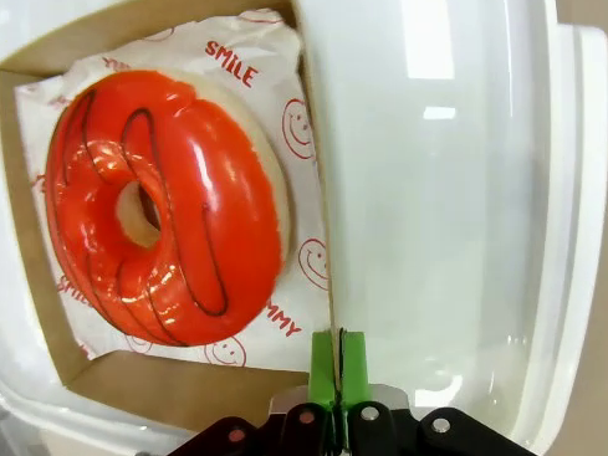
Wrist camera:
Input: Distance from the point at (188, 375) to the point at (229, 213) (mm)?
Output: 92
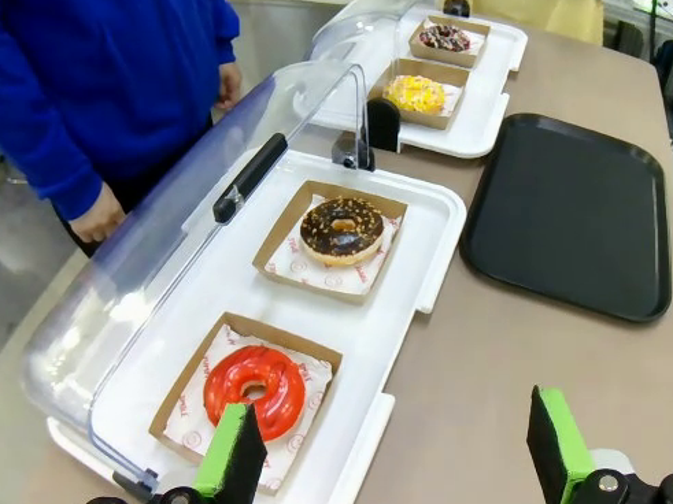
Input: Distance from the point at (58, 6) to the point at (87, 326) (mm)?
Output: 376
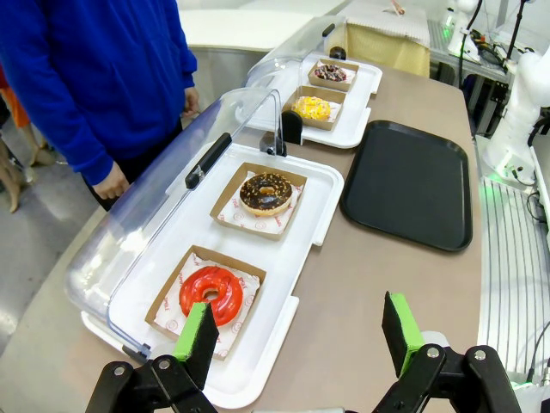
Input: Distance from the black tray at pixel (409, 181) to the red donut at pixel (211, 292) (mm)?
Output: 449
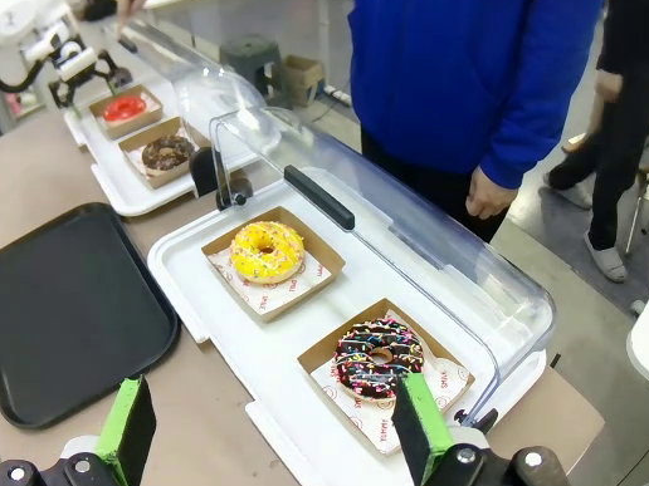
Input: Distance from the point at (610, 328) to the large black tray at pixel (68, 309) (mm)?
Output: 1610
